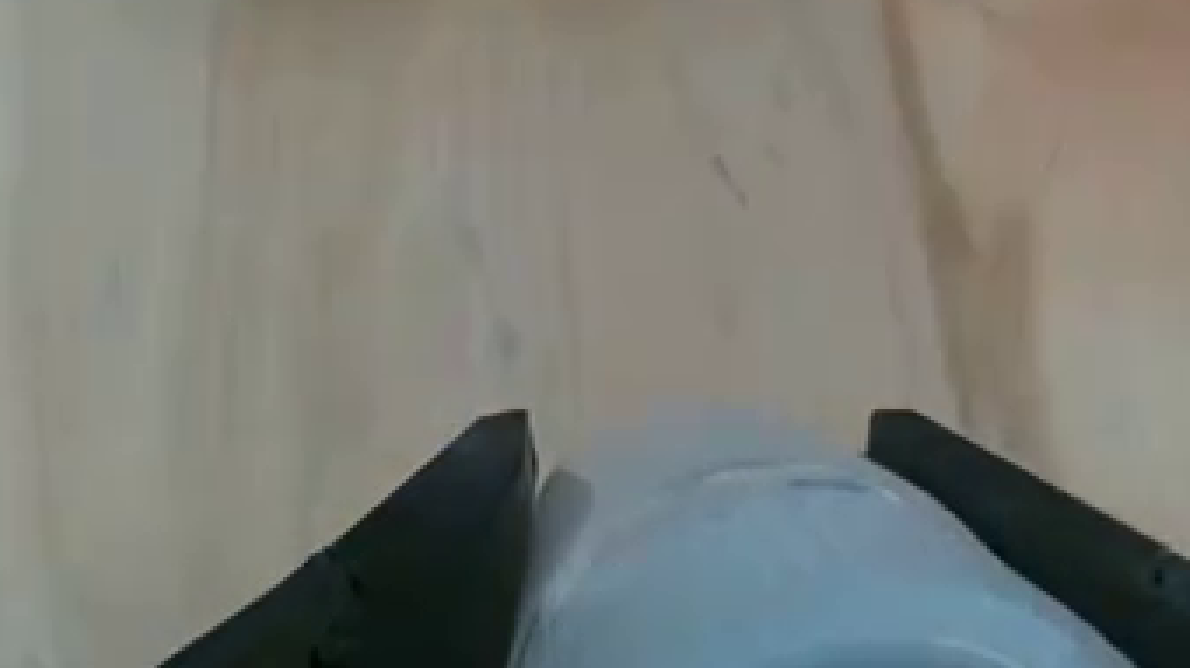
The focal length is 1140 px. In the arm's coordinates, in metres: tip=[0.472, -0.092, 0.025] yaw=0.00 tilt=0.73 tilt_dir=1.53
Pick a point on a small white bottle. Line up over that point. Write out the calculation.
Small white bottle: at (834, 648)
Spot straight below the gripper: (678, 502)
Error right in the image ≈ 0.003 m
Error up in the image ≈ -0.020 m
Image right, in the arm's axes = (cos(yaw), sin(yaw)) = (cos(0.00), sin(0.00)) = (1.000, 0.000)
Image up, in the arm's axes = (-sin(yaw), cos(yaw)) = (0.000, 1.000)
Move = error right × image right + error up × image up = 0.003 × (1.000, 0.000) + (-0.020) × (0.000, 1.000) = (0.003, -0.020) m
Target = tip + move = (0.472, -0.092) + (0.003, -0.020) = (0.475, -0.112) m
Distance to move = √(0.003² + (-0.020)²) = 0.02022 m
Lined up before moving (within 0.02 m)? 0.02022 ≥ 0.02, so no
